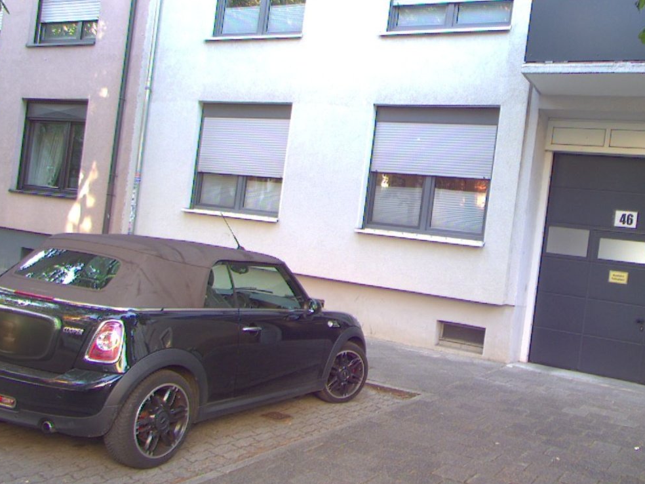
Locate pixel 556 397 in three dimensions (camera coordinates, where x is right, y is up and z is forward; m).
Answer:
(2.69, -1.73, 7.08)

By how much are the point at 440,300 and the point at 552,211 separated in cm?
209

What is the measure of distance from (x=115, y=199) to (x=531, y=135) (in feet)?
27.2

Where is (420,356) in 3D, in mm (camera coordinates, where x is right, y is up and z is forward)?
(1384, -1560, 9009)

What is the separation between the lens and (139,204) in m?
13.1

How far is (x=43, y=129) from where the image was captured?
627 inches

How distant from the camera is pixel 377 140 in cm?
1025

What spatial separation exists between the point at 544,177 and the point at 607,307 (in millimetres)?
2039

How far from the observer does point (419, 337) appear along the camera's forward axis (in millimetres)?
9623

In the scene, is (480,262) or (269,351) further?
(480,262)

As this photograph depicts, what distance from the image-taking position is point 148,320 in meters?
4.33

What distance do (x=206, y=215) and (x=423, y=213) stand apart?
4.21 meters

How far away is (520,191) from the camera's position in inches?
346

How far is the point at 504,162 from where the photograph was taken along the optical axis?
349 inches

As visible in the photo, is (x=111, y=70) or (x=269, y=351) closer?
(x=269, y=351)

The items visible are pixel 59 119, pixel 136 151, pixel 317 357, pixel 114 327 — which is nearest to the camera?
pixel 114 327

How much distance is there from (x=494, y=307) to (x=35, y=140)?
1144 centimetres

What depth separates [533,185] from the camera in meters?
8.85

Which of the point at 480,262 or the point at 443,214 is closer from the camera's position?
the point at 480,262

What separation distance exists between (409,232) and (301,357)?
4434mm

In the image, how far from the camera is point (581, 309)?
8764mm

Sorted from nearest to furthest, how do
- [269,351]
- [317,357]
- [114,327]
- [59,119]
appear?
[114,327], [269,351], [317,357], [59,119]

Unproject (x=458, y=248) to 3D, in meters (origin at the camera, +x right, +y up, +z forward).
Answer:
(1.97, -0.09, 9.19)
